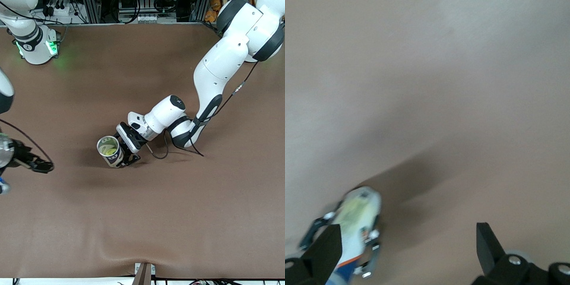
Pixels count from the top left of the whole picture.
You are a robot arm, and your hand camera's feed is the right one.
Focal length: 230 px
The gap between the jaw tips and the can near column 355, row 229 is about 234 mm.
